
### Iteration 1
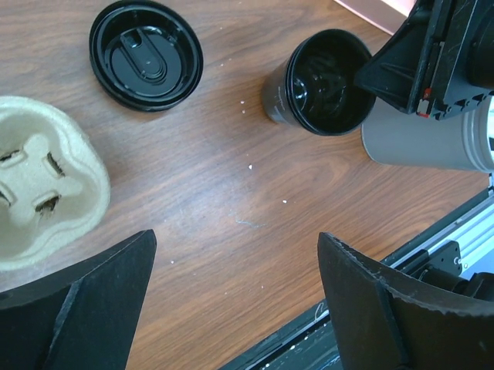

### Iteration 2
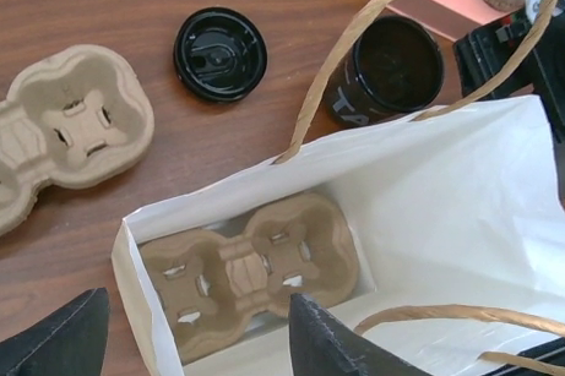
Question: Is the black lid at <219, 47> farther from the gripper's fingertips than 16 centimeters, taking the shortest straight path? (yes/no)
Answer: yes

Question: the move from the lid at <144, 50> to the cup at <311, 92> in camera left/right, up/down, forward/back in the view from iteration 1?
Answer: 15.5 centimeters to the right, 2.0 centimeters down, 5.4 centimeters forward

